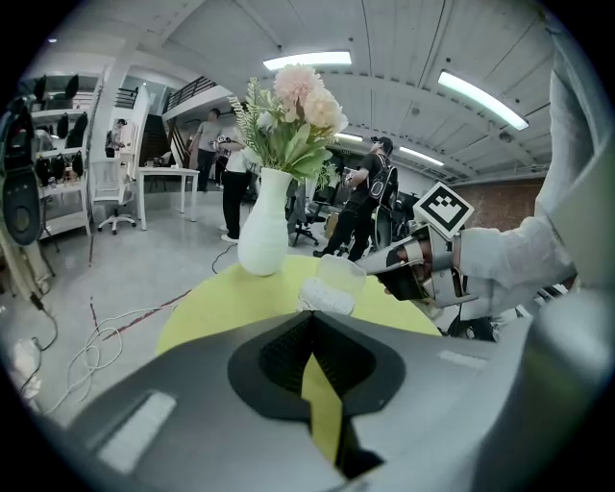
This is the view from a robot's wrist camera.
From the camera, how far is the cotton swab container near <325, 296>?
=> 165 millimeters
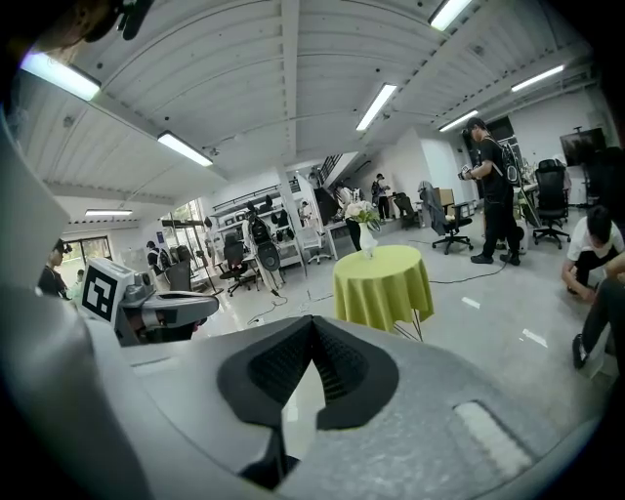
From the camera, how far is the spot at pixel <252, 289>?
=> 2811 millimeters
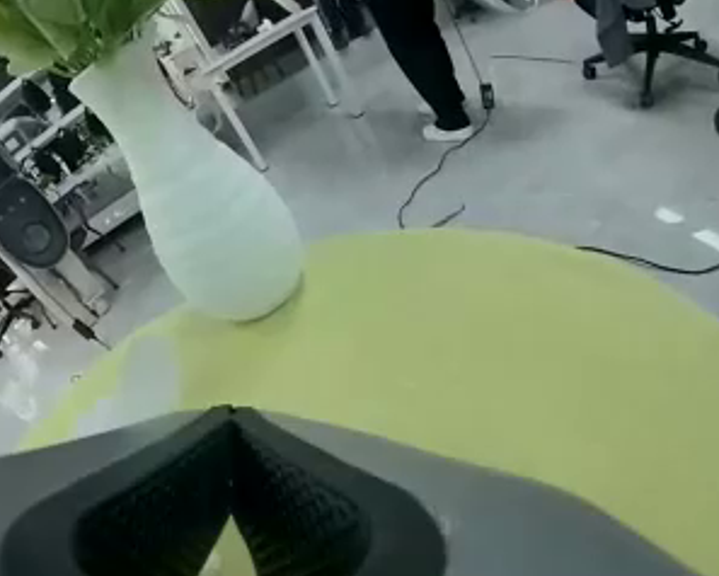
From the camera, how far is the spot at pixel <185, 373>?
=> 241 millimeters
